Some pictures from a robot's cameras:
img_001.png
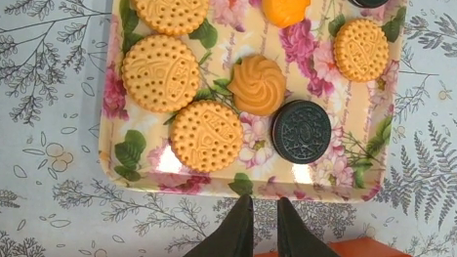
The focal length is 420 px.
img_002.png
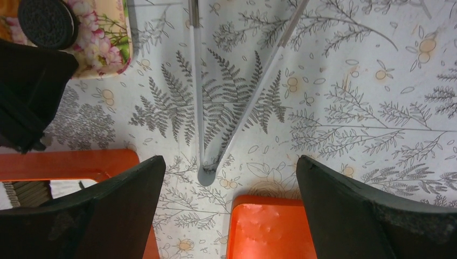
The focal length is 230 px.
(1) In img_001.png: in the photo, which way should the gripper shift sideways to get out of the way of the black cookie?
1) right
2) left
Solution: 2
